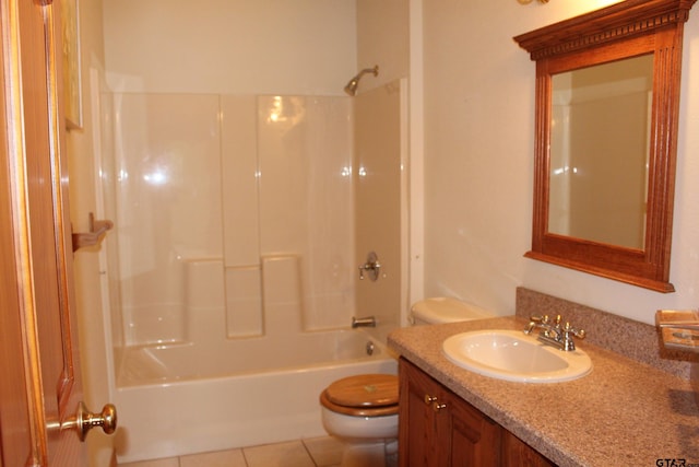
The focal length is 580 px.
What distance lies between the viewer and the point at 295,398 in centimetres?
301

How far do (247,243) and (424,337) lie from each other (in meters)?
2.02

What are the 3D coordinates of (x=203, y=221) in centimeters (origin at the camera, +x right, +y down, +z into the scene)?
(-91, -8, 361)

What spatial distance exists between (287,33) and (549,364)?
275 centimetres

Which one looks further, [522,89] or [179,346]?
[179,346]

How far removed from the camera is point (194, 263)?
358 centimetres

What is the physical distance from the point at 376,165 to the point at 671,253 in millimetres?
2034

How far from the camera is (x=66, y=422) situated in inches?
35.0

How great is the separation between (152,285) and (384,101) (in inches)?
70.6

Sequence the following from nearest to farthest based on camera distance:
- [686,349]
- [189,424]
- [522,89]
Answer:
[686,349] → [522,89] → [189,424]

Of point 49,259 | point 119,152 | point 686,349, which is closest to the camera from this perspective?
point 49,259

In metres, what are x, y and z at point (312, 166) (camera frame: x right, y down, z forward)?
(-0.24, -0.44, 3.79)

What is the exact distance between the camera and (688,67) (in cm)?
146

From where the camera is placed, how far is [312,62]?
3.73 m

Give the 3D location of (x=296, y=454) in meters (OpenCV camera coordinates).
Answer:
(-0.27, 1.11, 2.90)

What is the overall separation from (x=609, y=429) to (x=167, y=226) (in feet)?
9.52

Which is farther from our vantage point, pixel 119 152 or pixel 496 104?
pixel 119 152

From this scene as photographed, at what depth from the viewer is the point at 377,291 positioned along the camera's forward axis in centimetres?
345

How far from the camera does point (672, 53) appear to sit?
58.6 inches

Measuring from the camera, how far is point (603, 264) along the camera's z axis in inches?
68.5

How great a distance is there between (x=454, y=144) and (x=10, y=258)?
2181mm

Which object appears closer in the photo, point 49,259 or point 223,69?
point 49,259

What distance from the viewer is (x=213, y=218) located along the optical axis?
3627 millimetres
